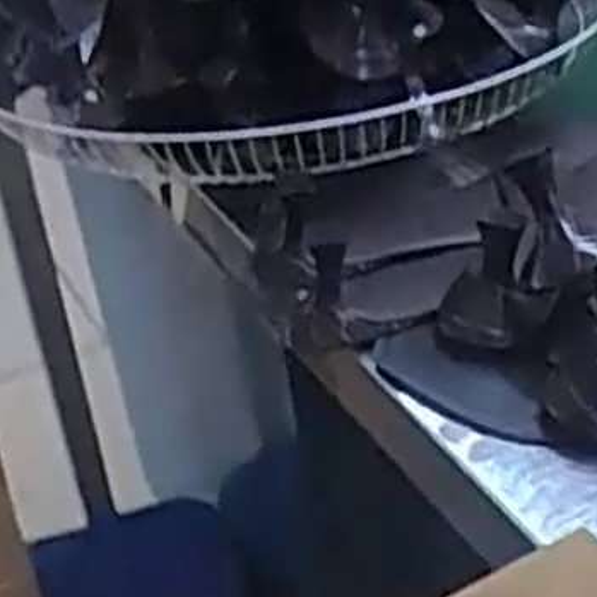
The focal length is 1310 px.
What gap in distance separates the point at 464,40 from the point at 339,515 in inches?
24.43

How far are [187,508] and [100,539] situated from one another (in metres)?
0.092

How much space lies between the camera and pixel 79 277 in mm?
1480

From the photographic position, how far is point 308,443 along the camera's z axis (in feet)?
4.106

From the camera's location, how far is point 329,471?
4.091 feet

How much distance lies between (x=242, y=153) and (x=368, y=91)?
73mm

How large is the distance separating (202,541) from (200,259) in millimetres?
351

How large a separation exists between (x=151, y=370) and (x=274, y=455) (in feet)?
1.435

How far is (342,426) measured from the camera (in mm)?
1224

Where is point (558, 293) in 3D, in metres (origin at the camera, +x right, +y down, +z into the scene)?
(0.115, -0.002, 0.578)

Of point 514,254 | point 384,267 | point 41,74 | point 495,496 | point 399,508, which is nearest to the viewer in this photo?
point 495,496

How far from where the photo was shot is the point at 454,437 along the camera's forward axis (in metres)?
0.565

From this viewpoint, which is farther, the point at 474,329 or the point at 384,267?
the point at 384,267

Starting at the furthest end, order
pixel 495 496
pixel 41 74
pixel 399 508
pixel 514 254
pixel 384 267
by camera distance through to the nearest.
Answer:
pixel 399 508 > pixel 41 74 > pixel 384 267 > pixel 514 254 > pixel 495 496

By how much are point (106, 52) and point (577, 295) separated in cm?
32.9

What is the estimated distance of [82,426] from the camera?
1.299 m

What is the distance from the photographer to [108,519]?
1307 millimetres

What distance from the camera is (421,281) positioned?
0.648 metres

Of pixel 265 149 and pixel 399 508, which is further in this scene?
pixel 399 508

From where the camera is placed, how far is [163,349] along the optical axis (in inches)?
64.77

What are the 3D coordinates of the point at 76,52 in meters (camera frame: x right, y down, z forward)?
(-0.127, -0.141, 0.755)

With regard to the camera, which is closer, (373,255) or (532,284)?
(532,284)

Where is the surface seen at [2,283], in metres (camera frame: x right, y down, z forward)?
(-0.376, -0.022, 1.721)
